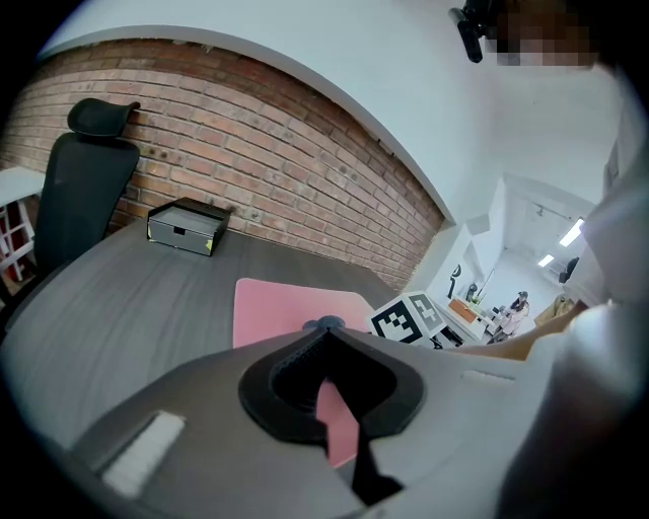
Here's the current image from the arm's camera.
<question>What is the Euclidean distance between point (380, 214) and the low black box @ (186, 227)? Tell me briefly.</question>
<answer>Best guess: 0.911 meters.</answer>
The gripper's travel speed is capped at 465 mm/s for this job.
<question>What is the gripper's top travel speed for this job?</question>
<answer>The top travel speed is 465 mm/s.</answer>
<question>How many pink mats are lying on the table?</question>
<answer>There is one pink mat on the table.</answer>
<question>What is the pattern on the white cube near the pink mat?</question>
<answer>It has black and white square markers on its faces.</answer>
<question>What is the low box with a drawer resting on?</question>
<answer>The grey wood-grain table</answer>
<question>Say which is nearer to the lens: the low black box @ (186, 227) or point (268, 207). Tell me briefly.</question>
<answer>The low black box @ (186, 227) is in front.</answer>
